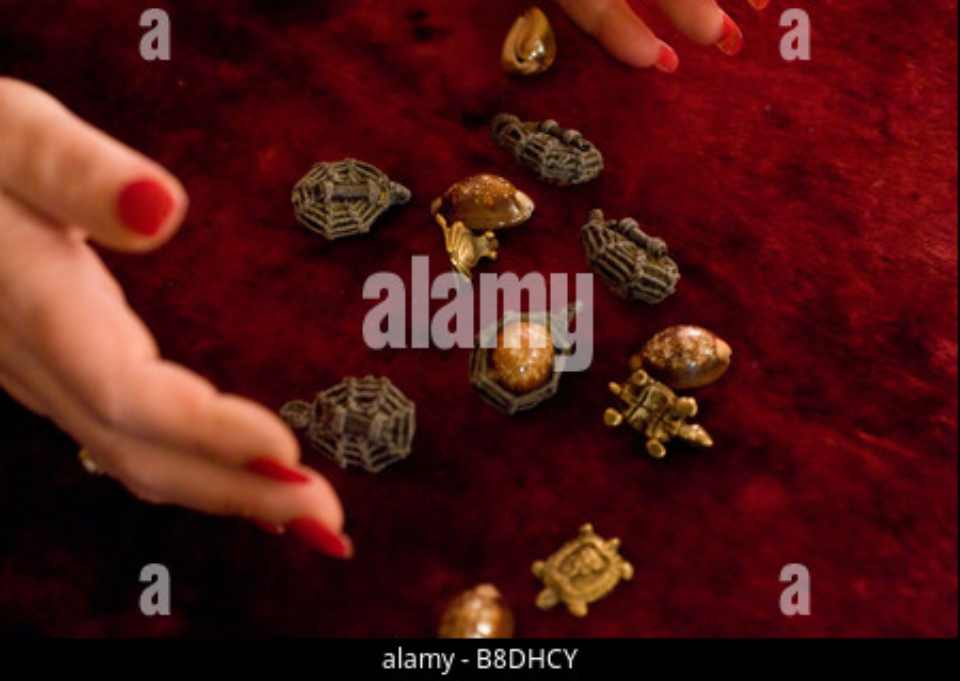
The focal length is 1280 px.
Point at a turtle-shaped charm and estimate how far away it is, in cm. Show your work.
Location: (357, 423)
Opposite edges: (280, 413), (414, 430)
Size in pixels = √((414 - 280)² + (430 - 413)²) = 135 px
True size ≈ 3.7 cm
Depth = focal length × true size / size in pixels = 1280 × 3.7 / 135 = 35.1 cm
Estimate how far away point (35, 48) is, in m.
0.452
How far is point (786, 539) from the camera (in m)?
0.345
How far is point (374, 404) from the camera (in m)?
0.351
